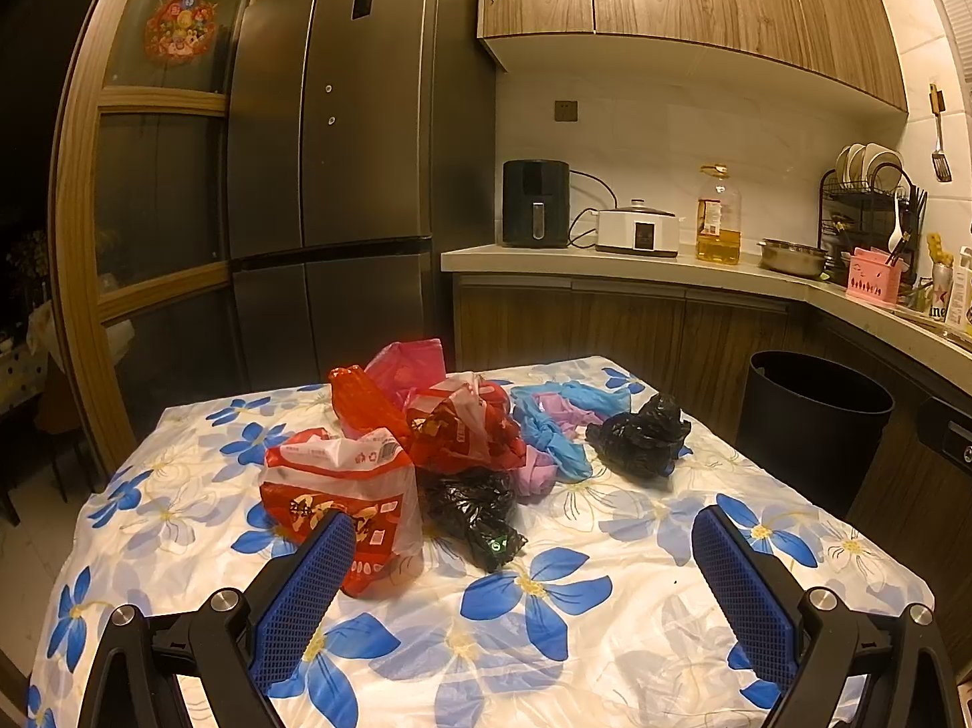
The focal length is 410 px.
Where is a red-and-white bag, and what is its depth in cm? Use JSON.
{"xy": [366, 477], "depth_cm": 26.7}
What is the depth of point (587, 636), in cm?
22.1
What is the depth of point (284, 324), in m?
1.052
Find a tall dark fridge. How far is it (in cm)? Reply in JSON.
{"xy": [362, 115], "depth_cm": 77.5}
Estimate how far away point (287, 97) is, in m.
0.769
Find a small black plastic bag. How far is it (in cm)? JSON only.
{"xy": [641, 443], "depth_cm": 34.7}
